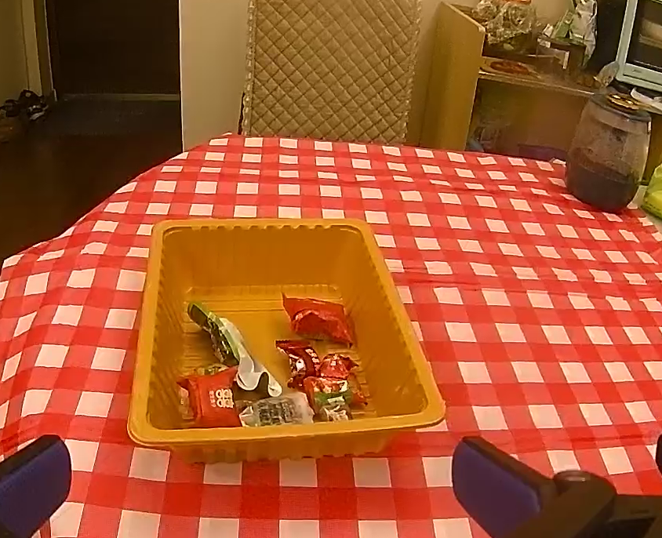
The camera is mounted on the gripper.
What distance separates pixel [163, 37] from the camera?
307 cm.
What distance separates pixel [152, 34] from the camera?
306 cm.
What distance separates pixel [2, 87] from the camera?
273 cm.
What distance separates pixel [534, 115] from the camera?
169 cm.
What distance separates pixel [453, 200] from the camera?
82 cm.
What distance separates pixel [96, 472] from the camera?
39 cm.
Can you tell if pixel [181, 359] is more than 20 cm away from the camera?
Yes.
